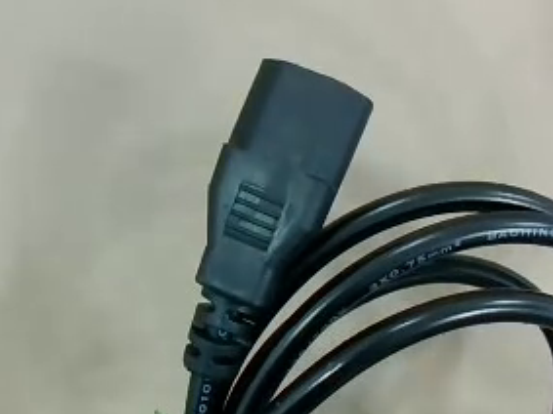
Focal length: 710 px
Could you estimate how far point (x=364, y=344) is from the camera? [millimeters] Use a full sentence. Looking through the camera, point (x=364, y=344) is about 126 millimeters away.
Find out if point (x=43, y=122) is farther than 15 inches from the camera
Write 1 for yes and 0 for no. 0
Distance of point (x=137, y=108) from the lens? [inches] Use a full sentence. Along the camera's viewing axis, point (x=137, y=108) is 8.3 inches out.
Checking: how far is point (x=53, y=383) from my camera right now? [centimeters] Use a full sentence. The distance from the camera to point (x=53, y=383) is 21.5 centimeters.
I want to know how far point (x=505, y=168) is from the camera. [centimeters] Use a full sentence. Looking through the camera, point (x=505, y=168) is about 21.6 centimeters away.
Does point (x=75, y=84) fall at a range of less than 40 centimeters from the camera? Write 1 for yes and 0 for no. 1
